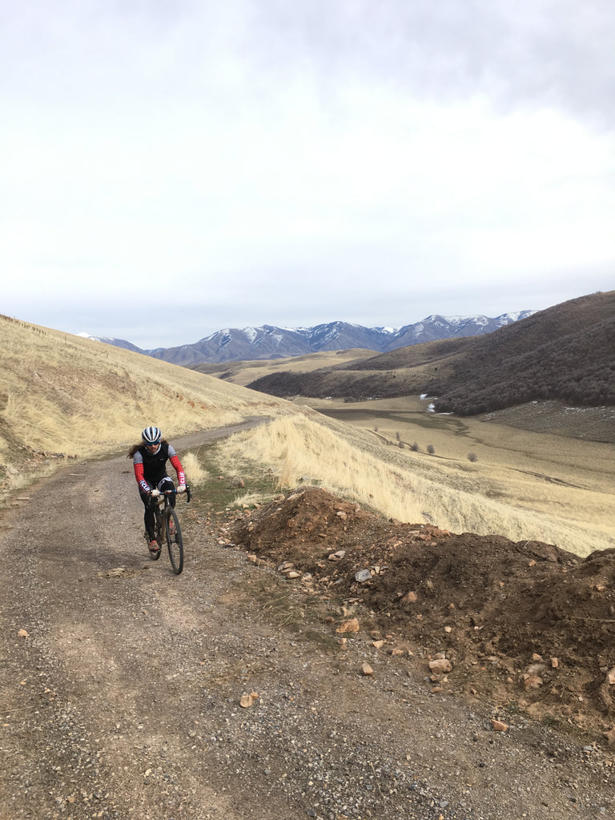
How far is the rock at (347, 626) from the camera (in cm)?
570.9
